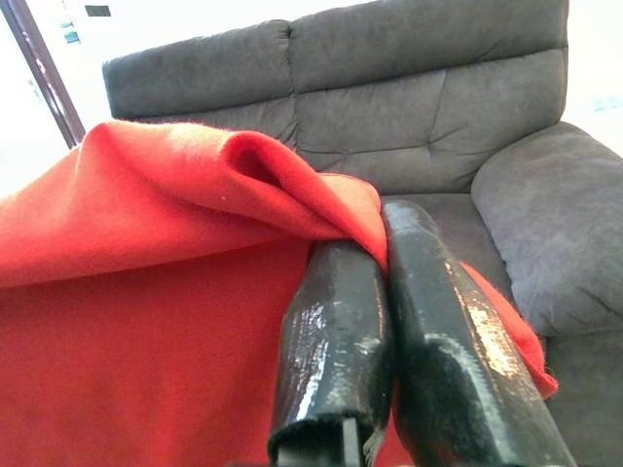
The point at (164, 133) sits 8.4 centimetres from the camera.
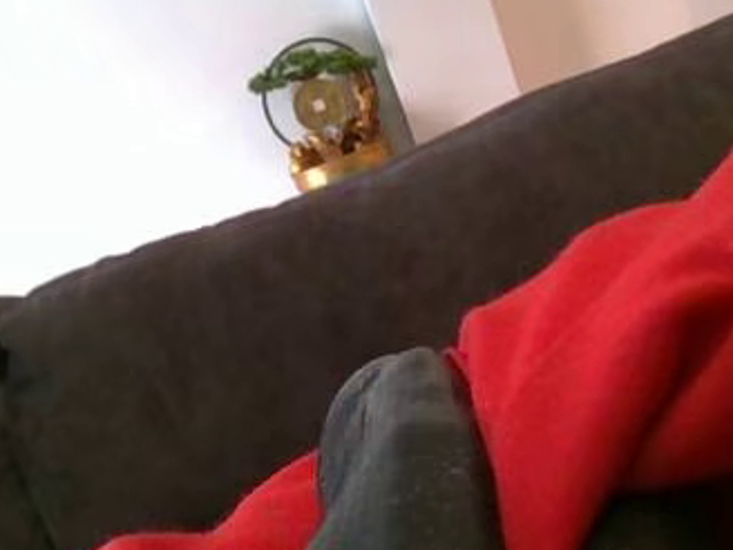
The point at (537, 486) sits 6.0 centimetres from the camera.
